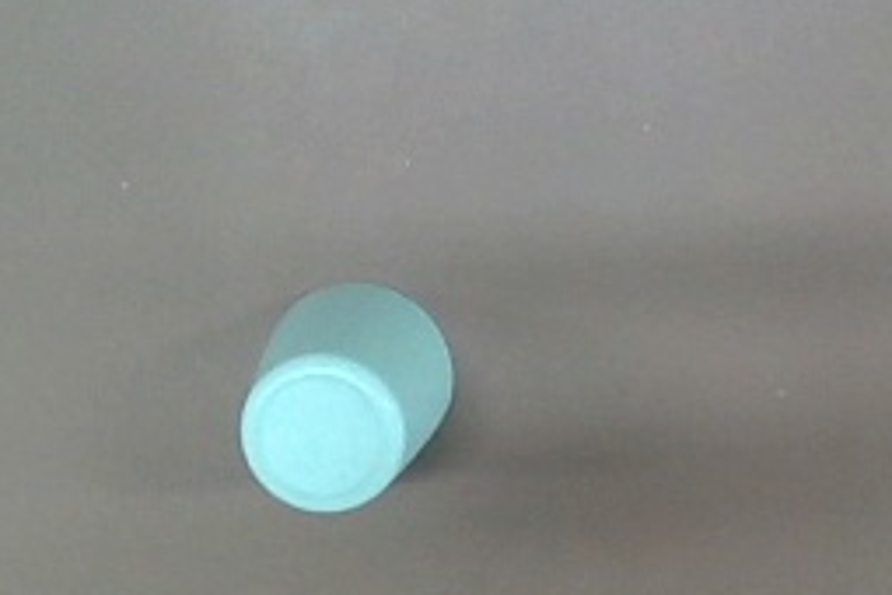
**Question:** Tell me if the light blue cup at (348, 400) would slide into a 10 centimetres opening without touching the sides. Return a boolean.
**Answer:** True

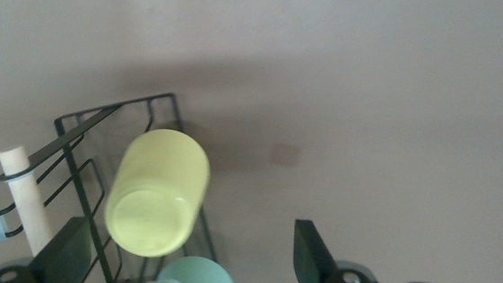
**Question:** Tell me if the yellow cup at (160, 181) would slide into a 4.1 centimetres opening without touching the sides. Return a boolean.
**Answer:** False

